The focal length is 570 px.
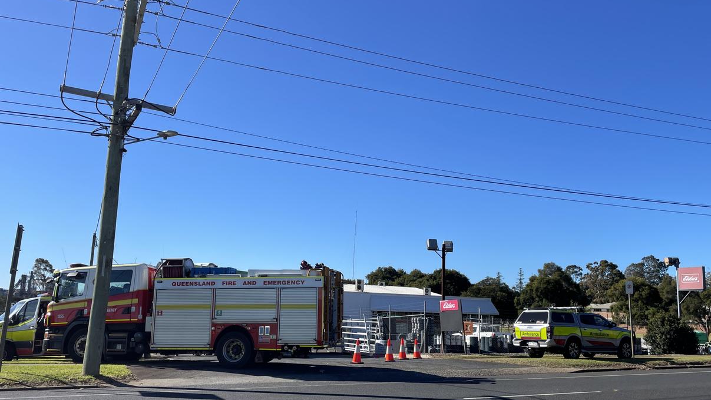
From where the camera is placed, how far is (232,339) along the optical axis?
15.8 m

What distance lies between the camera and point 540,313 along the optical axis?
70.4ft

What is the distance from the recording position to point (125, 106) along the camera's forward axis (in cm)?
1361

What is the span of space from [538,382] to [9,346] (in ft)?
52.1

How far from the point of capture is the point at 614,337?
2218 cm

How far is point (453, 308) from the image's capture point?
22933 millimetres

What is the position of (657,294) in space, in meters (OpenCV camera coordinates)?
(36.75, 11.50, 70.01)

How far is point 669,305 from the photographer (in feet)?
232

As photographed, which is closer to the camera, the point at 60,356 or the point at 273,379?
the point at 273,379

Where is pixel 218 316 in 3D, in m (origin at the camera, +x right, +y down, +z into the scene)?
(-3.82, 3.25, 15.92)

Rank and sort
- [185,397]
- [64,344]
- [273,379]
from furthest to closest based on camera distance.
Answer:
1. [64,344]
2. [273,379]
3. [185,397]

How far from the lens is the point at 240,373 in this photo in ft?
47.5

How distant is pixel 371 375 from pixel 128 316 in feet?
24.4

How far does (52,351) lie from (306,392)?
10.1 metres

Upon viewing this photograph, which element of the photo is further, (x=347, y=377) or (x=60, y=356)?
(x=60, y=356)

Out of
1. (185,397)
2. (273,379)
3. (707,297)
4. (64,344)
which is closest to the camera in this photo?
(185,397)

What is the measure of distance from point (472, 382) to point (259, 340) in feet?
19.1

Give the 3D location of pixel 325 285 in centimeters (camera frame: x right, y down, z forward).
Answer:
(-83, 236, 1577)

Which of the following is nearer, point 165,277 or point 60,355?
point 165,277

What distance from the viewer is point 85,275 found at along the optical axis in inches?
673

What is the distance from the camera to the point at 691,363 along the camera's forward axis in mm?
20191

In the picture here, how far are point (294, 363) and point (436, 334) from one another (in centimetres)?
1006

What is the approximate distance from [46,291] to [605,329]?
20.3 m
